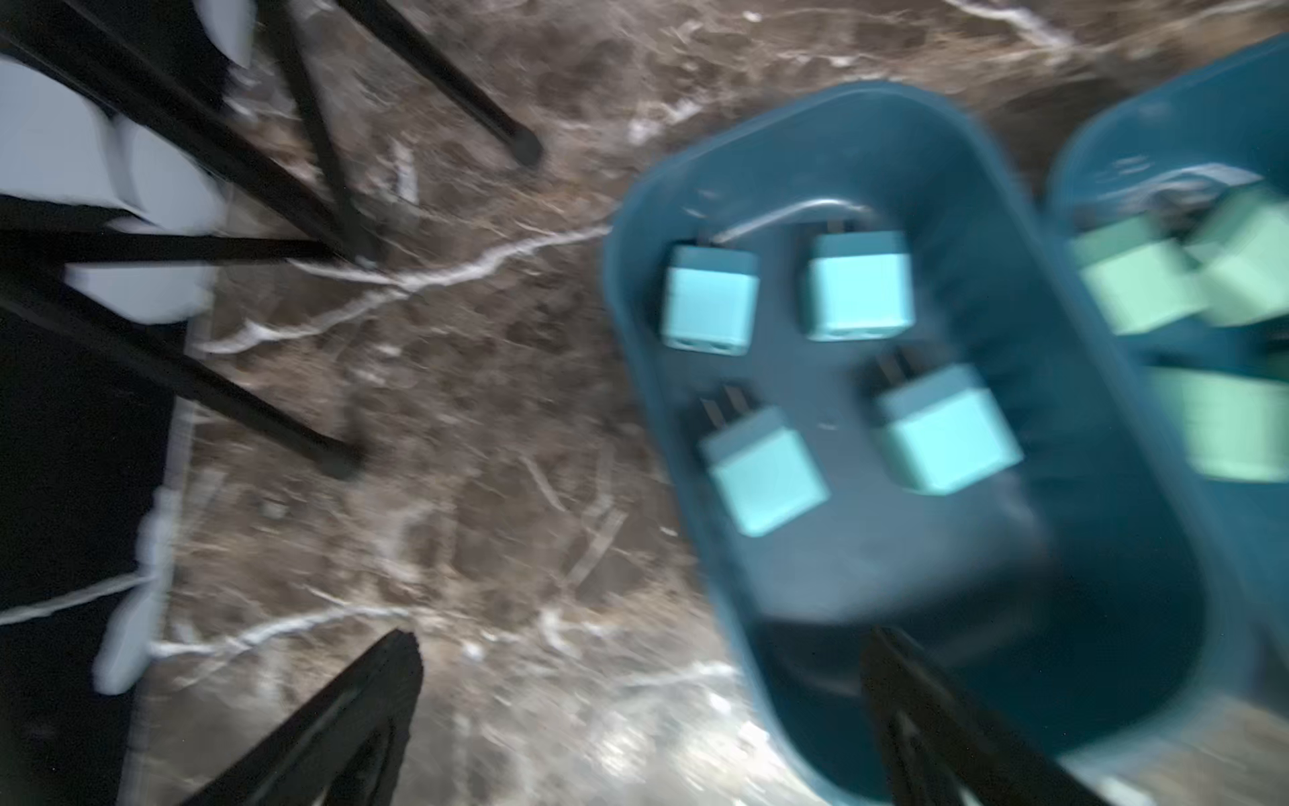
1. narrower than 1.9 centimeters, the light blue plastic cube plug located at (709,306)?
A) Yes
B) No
B
